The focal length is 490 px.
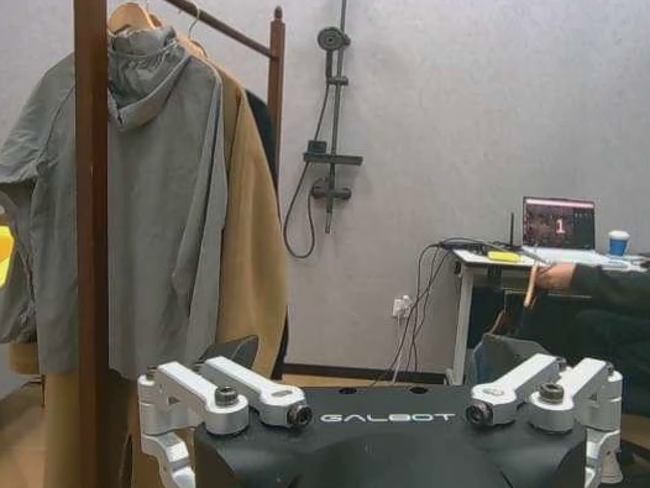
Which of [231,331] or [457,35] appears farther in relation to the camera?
[457,35]

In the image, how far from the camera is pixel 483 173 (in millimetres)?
2340

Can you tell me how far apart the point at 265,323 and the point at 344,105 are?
1.59 meters

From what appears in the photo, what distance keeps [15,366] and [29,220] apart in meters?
0.33

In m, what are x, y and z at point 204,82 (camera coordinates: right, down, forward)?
(-0.214, -0.289, 0.871)

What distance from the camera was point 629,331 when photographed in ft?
4.89

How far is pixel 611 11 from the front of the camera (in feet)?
7.20

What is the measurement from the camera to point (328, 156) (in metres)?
2.25

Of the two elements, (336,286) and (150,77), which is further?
(336,286)

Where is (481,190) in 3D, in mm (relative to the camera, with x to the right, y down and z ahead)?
(769, -262, 2353)

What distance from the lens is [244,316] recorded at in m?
0.93

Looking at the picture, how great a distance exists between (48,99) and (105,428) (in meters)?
0.67

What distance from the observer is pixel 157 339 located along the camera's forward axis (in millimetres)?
925

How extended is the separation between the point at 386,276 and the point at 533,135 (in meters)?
0.99

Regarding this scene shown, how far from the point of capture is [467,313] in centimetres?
220.0

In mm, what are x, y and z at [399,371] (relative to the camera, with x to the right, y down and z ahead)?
(383, 646, 2478)

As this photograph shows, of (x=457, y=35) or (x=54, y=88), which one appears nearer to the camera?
(x=54, y=88)

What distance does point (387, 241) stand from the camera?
7.916ft

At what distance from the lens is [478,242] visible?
217.3 centimetres

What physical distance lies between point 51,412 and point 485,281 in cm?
170.6

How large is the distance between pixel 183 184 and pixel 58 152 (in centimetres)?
29.3
